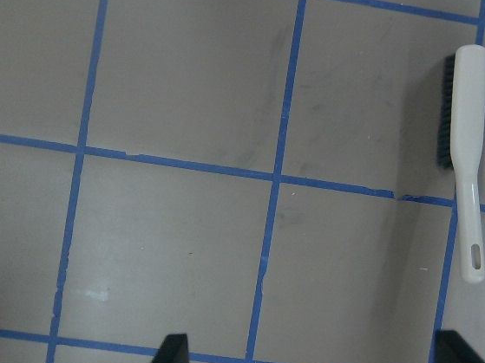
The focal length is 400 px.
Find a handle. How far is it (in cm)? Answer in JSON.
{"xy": [471, 245], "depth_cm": 45.3}
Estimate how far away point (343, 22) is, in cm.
51.5
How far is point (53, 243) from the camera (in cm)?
49.6
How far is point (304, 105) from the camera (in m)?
0.514
